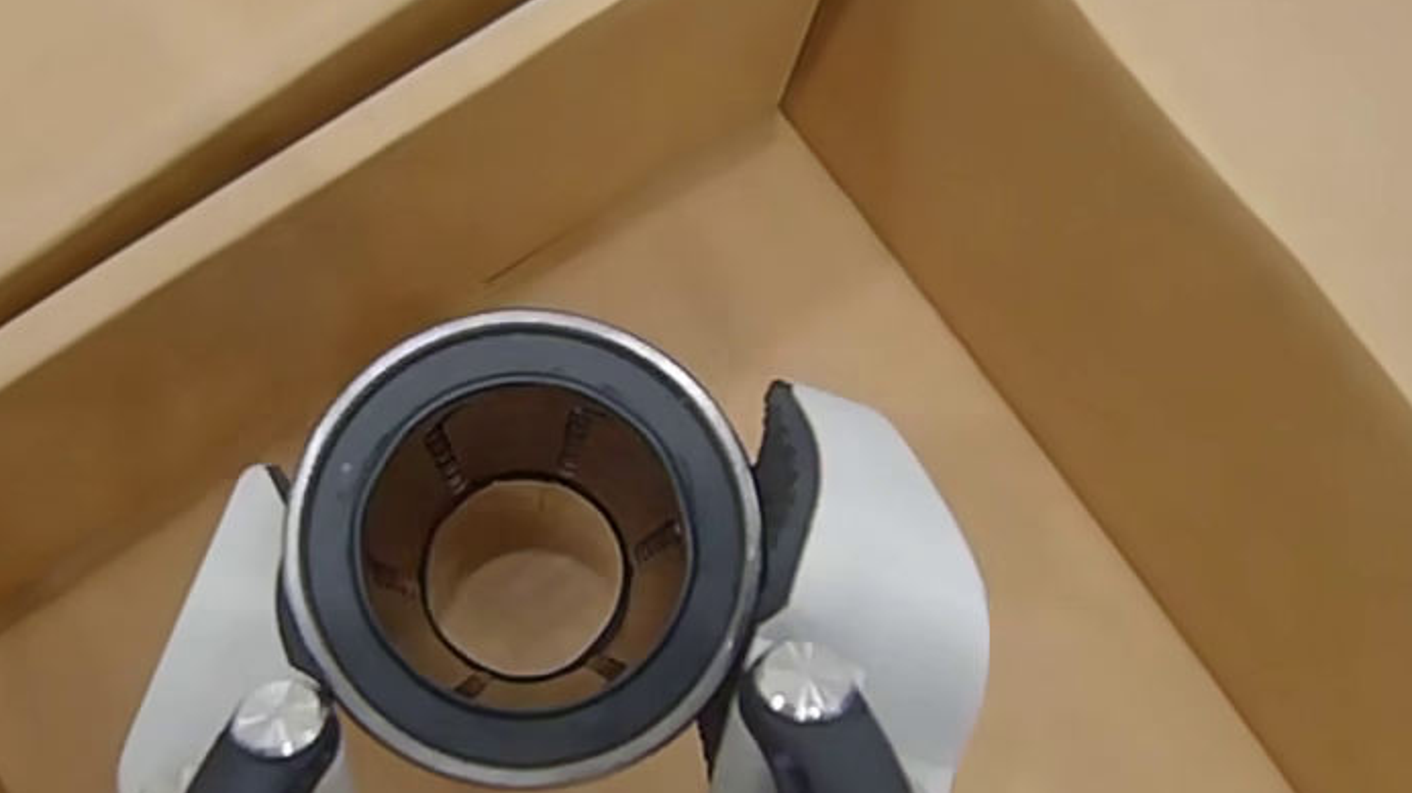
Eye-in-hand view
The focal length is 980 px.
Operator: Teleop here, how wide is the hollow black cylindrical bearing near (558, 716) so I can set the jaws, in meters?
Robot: 0.050
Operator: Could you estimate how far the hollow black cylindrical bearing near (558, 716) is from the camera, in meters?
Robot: 0.103
